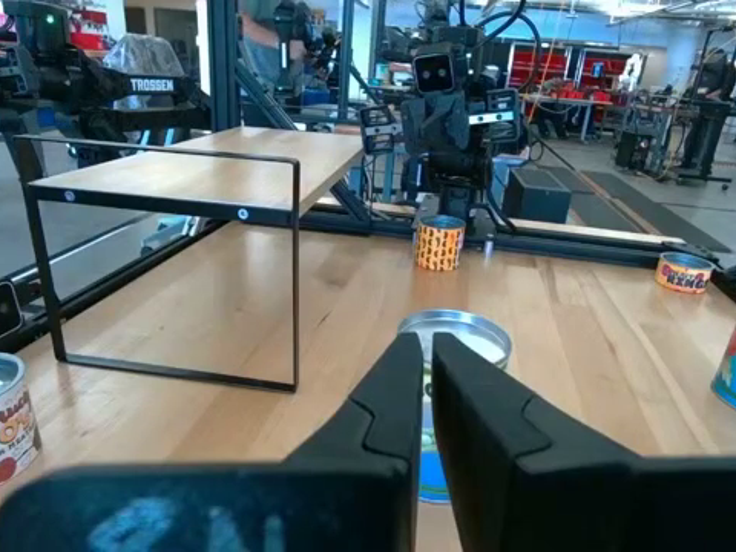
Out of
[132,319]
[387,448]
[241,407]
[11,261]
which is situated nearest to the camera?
[387,448]

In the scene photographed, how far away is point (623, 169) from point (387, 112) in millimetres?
4999

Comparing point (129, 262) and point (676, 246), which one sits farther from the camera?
point (676, 246)

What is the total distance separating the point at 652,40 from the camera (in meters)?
4.071

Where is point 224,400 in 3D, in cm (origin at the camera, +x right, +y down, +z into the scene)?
(-10.8, 9.4, 38.1)

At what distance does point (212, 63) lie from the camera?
28.96 inches

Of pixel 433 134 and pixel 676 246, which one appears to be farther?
pixel 676 246

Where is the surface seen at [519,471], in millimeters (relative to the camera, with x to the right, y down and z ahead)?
(18, 24, 60)

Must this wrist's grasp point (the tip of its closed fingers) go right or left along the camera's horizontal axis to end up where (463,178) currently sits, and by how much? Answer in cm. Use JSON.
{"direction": "right", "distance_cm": 12.5}

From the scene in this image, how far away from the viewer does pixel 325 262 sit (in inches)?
25.94

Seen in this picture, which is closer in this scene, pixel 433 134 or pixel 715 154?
pixel 433 134

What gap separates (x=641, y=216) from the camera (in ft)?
13.126

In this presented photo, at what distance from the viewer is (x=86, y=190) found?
1.168ft

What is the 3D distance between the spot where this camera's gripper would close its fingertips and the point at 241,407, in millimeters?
298

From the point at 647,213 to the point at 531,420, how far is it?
4699 millimetres

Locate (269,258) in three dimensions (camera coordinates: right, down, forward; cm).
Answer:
(-12.9, -2.3, 65.8)

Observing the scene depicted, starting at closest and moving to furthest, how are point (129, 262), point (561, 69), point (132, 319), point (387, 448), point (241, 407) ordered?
point (387, 448) < point (241, 407) < point (132, 319) < point (129, 262) < point (561, 69)

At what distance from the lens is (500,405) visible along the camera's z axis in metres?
0.072

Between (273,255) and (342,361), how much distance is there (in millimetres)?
274

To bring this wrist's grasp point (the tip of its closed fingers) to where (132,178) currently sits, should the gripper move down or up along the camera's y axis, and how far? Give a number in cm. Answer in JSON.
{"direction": "up", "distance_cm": 9.4}

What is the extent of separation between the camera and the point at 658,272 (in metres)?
0.661

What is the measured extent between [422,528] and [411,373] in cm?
23.8

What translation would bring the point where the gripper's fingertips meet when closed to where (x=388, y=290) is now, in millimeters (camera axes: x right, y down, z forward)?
(10, 0, 477)

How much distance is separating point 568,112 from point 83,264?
4.664 m

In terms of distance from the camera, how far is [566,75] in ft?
14.111

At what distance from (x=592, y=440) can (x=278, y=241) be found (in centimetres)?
68.5

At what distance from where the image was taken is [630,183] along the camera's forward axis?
4.826 meters
